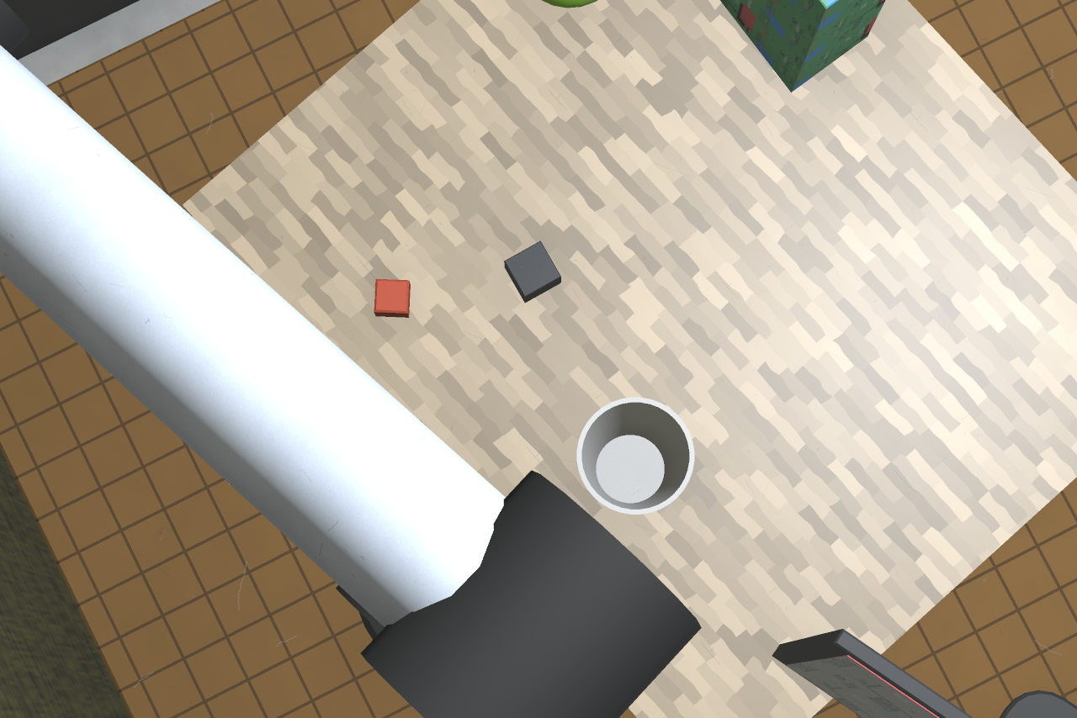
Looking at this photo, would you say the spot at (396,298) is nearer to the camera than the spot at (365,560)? no
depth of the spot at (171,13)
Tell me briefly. In this image, the depth of the spot at (171,13) is roughly 2.50 m.
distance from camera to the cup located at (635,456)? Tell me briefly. The cup located at (635,456) lies at roughly 1.65 m from the camera.
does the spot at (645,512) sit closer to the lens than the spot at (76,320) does no
